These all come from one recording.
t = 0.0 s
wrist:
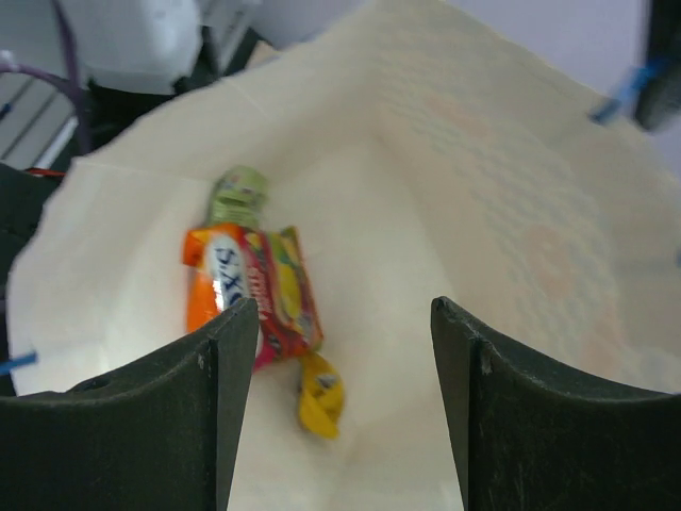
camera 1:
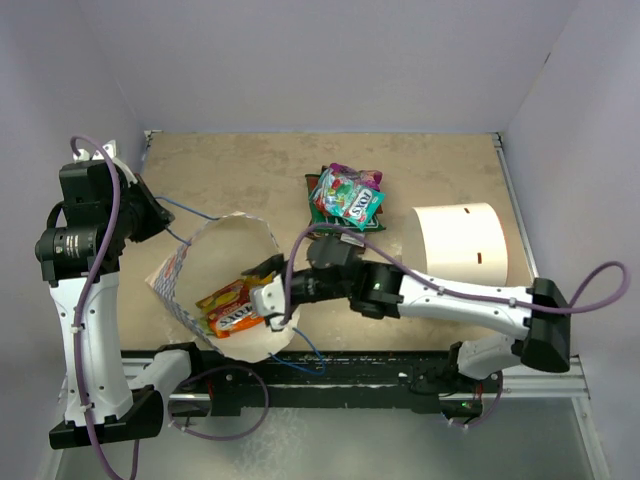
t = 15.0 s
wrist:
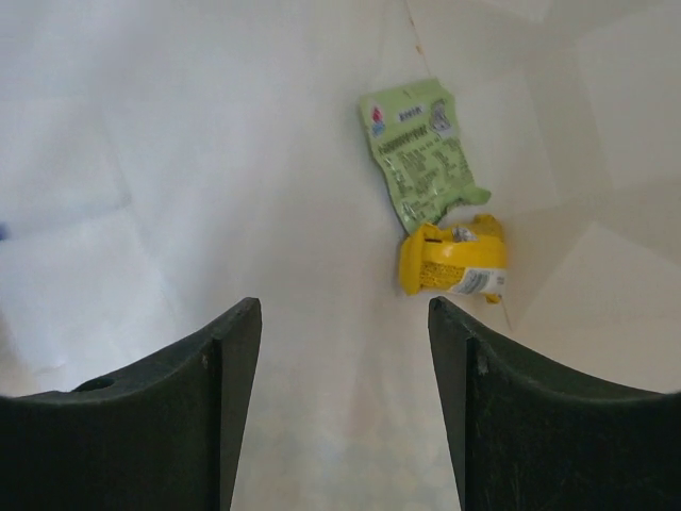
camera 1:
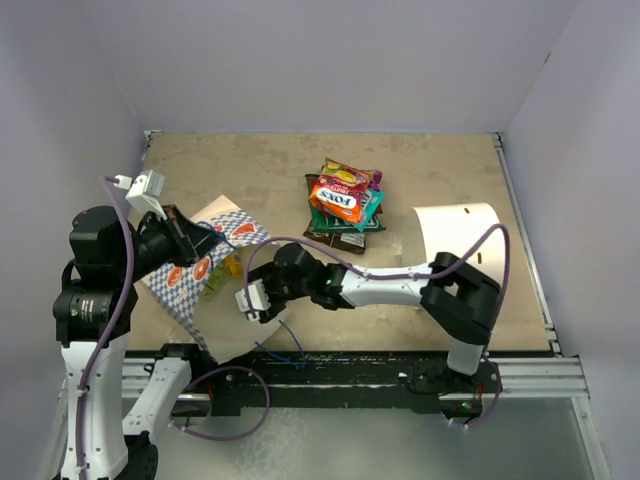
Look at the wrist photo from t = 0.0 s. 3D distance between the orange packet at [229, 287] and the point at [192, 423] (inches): 9.5
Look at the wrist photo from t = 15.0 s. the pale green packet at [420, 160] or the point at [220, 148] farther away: pale green packet at [420, 160]
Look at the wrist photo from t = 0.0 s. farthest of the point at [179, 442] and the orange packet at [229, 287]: orange packet at [229, 287]
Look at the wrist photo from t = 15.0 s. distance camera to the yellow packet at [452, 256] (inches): 9.8
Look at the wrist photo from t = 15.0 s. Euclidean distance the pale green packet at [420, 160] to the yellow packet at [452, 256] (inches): 2.8
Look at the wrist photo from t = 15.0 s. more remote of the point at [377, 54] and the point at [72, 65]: point at [377, 54]
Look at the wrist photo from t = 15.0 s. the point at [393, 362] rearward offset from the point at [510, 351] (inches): 6.7
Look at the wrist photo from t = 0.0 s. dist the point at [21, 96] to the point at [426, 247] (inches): 14.9
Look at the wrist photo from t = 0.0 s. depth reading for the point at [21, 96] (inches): 13.3
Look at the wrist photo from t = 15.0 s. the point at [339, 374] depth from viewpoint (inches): 9.6
